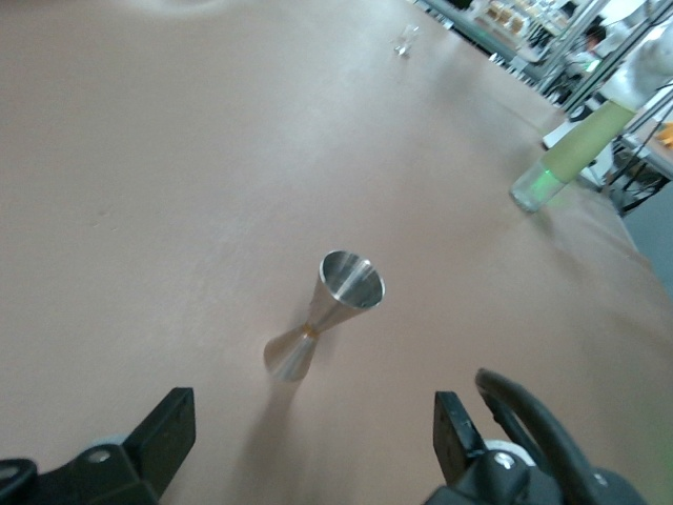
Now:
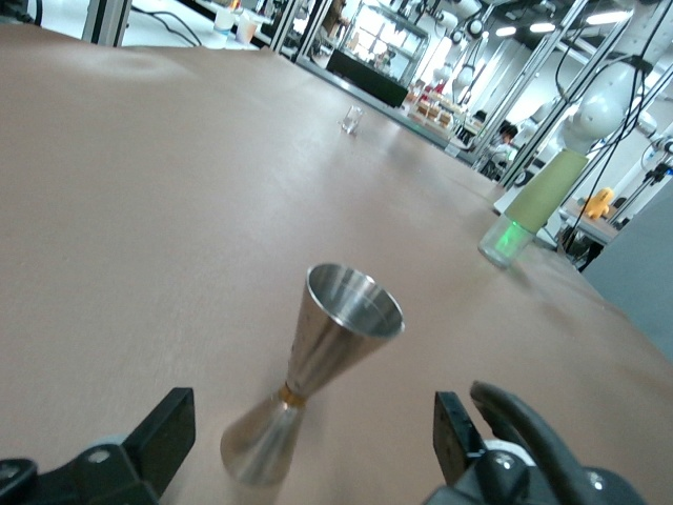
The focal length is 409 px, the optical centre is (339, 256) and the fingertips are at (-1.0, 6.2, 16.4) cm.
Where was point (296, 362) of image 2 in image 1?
[312, 312]
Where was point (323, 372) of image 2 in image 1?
[329, 321]
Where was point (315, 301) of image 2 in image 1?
[323, 281]
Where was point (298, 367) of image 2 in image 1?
[313, 315]
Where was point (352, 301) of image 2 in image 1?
[352, 277]
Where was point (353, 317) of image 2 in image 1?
[350, 289]
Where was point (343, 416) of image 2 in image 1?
[350, 339]
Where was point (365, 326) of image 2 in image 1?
[358, 297]
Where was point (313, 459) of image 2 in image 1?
[325, 367]
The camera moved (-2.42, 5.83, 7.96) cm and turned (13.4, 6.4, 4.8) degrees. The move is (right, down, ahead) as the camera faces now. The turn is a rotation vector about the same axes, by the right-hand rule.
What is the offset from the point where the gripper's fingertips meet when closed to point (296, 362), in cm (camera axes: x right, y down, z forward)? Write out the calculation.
Same point in image 1: (312, 312)
Lens distortion: small
Corrected for the turn = (312, 312) rotated by (-13.4, -6.4, -4.8) degrees = (272, 420)
Disparity in y = 420 - 362 = 58 px
Pixels from centre = 420 - 256 = 164 px
Depth = (focal length × move down - pixels from centre × move ahead) / disparity = (409 × 5.83 - 164 × 7.96) / 58 = (2384.47 - 1305.44) / 58 = 1079.03 / 58 = 18.6 cm
Right of the camera = (x - centre x) × depth / focal length = (296 - 339) × 18.6 / 409 = -2.0 cm
Down from the camera = (y - centre y) × depth / focal length = (362 - 256) × 18.6 / 409 = 4.8 cm
From the fingertips = (right, down, depth) - fingertips = (-2.0, 4.8, 18.6) - (-1.0, 6.2, 16.4) = (-1.0, -1.4, 2.2) cm
Between the fingers? no
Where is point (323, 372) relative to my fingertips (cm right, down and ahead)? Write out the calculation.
Same point in image 1: (329, 321)
Lens distortion: small
Corrected for the turn = (329, 321) rotated by (-13.4, -6.4, -4.8) degrees = (291, 429)
Disparity in y = 429 - 372 = 57 px
Pixels from centre = 429 - 256 = 173 px
Depth = (focal length × move down - pixels from centre × move ahead) / disparity = (409 × 5.83 - 173 × 7.96) / 57 = (2384.47 - 1377.08) / 57 = 1007.39 / 57 = 17.7 cm
Right of the camera = (x - centre x) × depth / focal length = (323 - 339) × 17.7 / 409 = -0.7 cm
Down from the camera = (y - centre y) × depth / focal length = (372 - 256) × 17.7 / 409 = 5.0 cm
From the fingertips = (right, down, depth) - fingertips = (-0.7, 5.0, 17.7) - (-1.0, 6.2, 16.4) = (0.3, -1.2, 1.3) cm
Between the fingers? maybe
